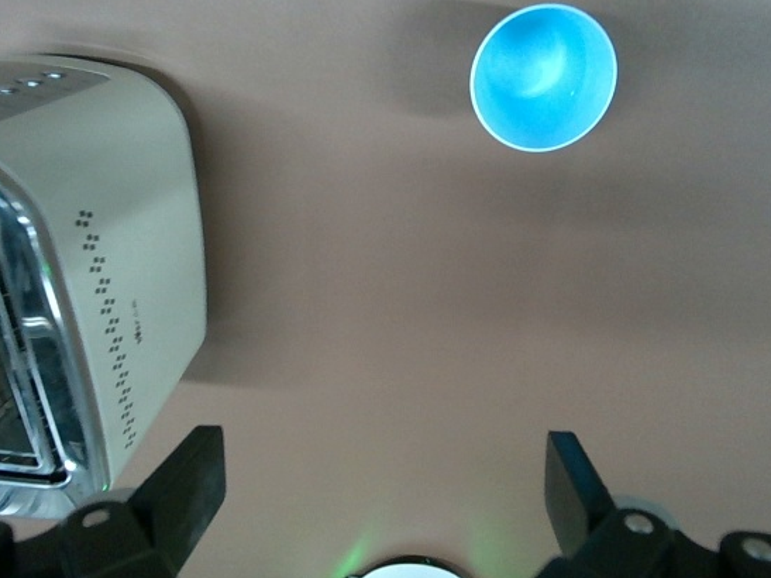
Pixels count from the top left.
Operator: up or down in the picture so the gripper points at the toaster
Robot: Up
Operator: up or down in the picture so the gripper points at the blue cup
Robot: Up
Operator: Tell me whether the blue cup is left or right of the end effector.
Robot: Right
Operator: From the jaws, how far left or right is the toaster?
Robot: Left by 15.9 centimeters
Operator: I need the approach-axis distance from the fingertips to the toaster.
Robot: 11.4 centimeters
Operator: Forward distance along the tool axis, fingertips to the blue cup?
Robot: 21.5 centimeters
